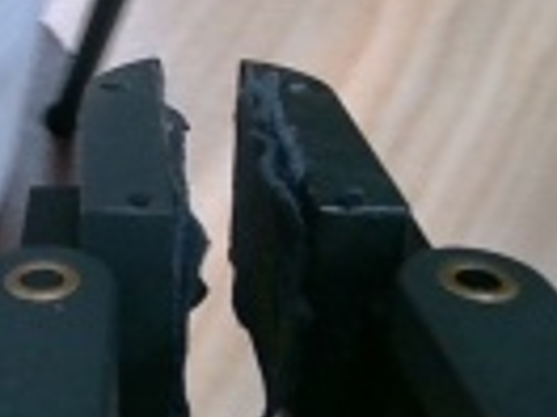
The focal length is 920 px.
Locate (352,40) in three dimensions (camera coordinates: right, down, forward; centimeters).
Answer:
(1.9, -4.5, 24.8)

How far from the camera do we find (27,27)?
0.132m

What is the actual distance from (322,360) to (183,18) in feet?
0.548

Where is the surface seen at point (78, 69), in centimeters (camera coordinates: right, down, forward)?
(-4.0, -2.7, 17.6)

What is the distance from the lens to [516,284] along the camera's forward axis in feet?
0.237

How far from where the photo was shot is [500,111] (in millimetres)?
254

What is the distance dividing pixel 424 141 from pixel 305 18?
4.4 cm

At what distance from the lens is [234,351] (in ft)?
0.665

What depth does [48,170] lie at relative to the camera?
19.1 centimetres

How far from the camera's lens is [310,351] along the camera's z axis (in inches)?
3.12

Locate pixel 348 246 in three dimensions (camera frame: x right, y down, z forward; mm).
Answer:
(5, 3, 76)

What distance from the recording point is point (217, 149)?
0.220 meters

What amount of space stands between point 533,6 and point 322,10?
0.214 feet

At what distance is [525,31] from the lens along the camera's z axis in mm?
269

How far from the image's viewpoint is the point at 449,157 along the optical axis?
0.243m

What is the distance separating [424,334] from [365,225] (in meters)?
0.011
